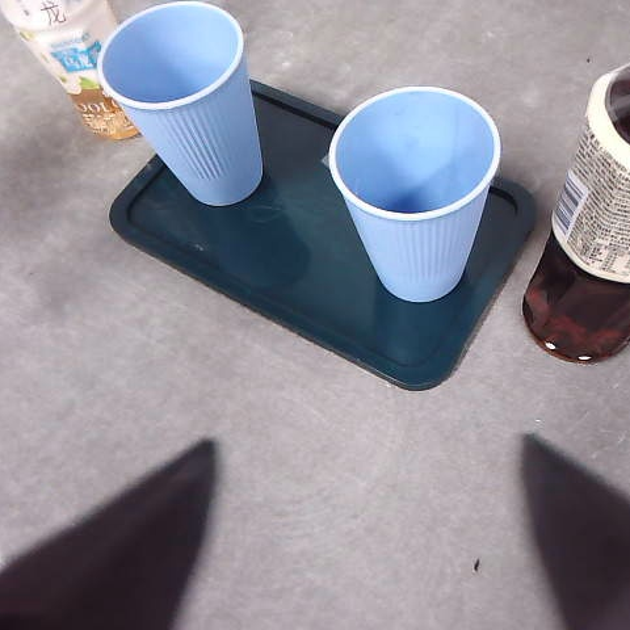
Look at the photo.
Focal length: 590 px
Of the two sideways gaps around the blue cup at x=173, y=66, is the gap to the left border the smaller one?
yes

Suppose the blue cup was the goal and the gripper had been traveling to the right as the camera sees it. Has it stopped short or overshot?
overshot

